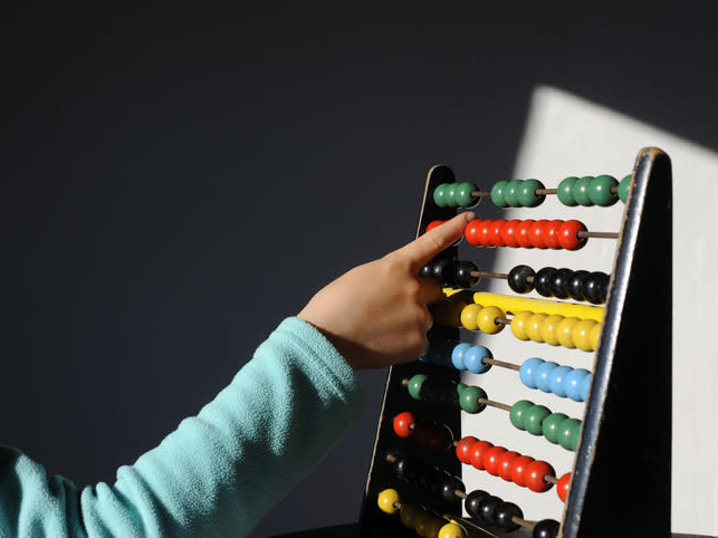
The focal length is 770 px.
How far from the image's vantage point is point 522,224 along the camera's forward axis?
0.84 metres

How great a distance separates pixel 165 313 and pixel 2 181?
17.4 inches

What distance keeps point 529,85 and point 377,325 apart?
1.35m

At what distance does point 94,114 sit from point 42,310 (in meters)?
0.44

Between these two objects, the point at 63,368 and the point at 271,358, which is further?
the point at 63,368

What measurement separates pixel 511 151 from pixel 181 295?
0.89 m

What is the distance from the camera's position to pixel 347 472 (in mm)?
1977

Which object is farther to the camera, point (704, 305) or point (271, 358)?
point (704, 305)

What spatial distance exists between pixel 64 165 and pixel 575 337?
1279 mm

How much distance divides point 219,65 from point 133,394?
2.55 feet

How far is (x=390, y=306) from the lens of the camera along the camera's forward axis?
2.53 ft

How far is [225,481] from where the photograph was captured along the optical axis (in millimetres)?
618

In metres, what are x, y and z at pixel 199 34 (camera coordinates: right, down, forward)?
(-0.36, -0.53, 1.74)

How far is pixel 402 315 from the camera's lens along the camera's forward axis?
0.78 meters

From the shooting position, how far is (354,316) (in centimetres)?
74

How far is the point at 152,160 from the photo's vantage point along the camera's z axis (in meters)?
1.71

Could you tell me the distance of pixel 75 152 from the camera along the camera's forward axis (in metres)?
1.65

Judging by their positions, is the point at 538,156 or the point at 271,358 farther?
the point at 538,156

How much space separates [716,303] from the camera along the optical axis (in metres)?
1.84

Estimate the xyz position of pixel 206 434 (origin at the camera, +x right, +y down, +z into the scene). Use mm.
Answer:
(-125, 136, 627)

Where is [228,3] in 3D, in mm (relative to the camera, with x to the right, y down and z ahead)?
(-299, -607, 1757)
